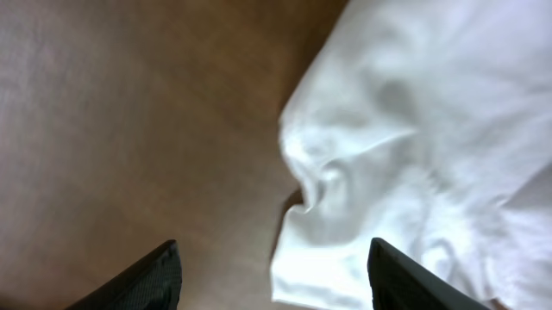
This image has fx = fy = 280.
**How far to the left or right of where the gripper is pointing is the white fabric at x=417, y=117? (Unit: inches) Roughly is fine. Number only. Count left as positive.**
-3

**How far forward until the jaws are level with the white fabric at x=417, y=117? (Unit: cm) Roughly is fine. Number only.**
7

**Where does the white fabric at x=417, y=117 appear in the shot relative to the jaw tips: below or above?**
above

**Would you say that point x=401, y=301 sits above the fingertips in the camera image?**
no

